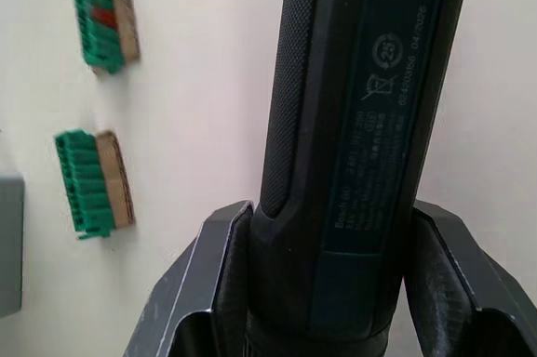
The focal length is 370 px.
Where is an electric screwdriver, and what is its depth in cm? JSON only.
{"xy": [367, 33], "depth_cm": 6.1}
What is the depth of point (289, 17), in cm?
6.6
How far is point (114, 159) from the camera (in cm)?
16.9
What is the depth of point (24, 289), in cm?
20.4
